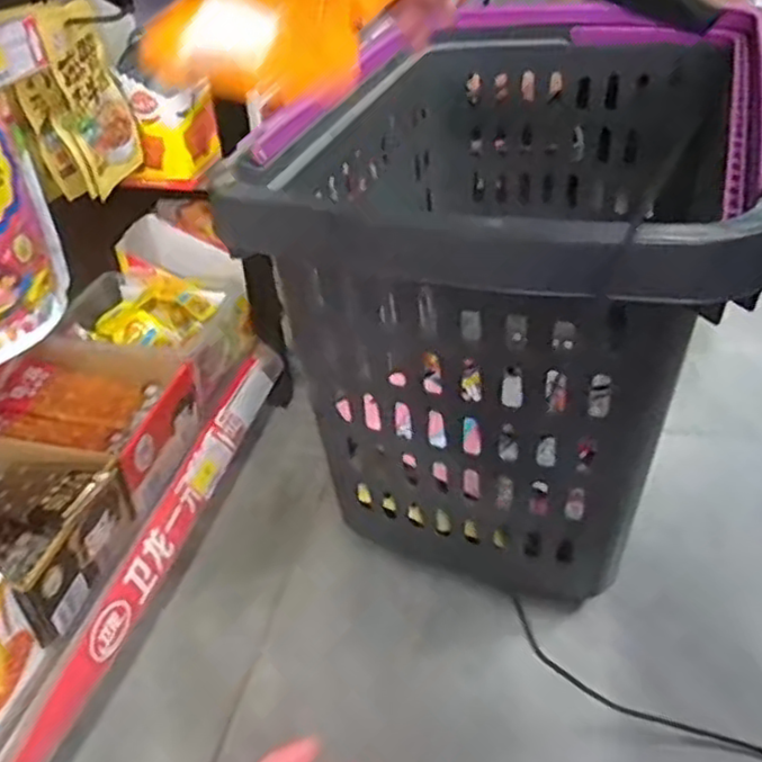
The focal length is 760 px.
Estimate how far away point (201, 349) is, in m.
0.91
